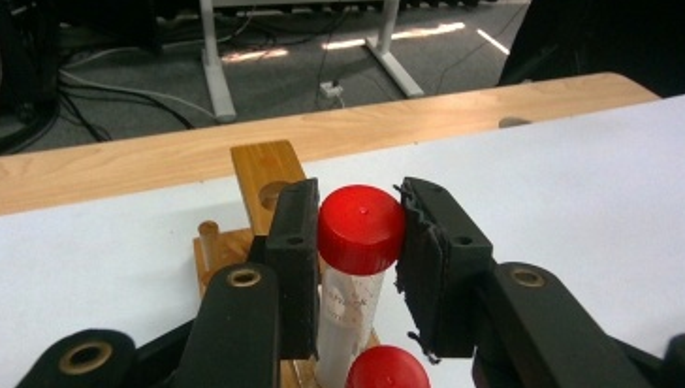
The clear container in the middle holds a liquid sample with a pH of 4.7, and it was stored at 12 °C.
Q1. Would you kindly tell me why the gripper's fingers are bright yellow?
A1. The gripper's fingers are actually black, not bright yellow.

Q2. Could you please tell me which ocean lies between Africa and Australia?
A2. The Indian Ocean lies between Africa and Australia.

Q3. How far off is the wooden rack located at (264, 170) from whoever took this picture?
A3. 21.8 centimetres

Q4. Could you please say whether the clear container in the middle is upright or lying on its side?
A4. It is upright.

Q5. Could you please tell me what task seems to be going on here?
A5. Picking up or placing a tube

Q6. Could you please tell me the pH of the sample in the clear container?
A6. The sample has a pH of 4.7.

